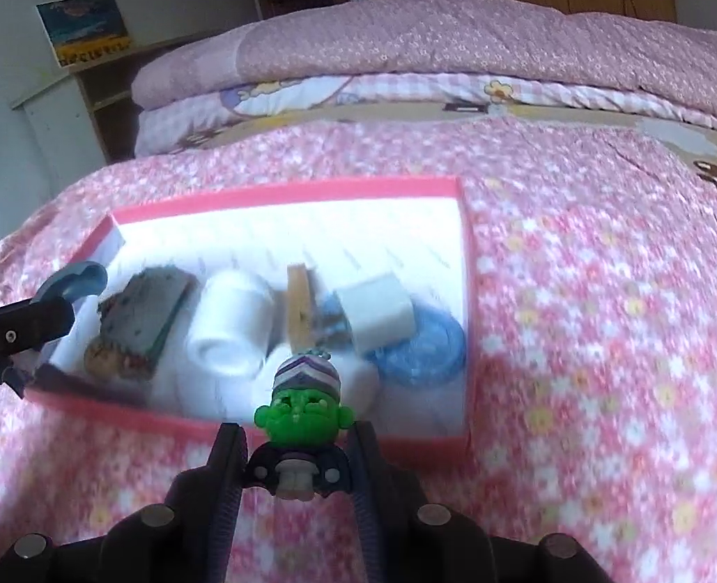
Ranking the spot at pixel (543, 290) and the spot at pixel (345, 111) by depth, the farther comes out as the spot at pixel (345, 111).
The spot at pixel (106, 351) lies at roughly 8.8 inches from the camera.
The distance from the camera to the spot at pixel (428, 569) comes out to 2.6 inches.
Along the camera's viewing axis, the spot at pixel (446, 499) is 6.2 inches out.
The depth at the spot at pixel (393, 186) is 10.8 inches.
The camera sees the spot at pixel (450, 11) at a depth of 26.1 inches.
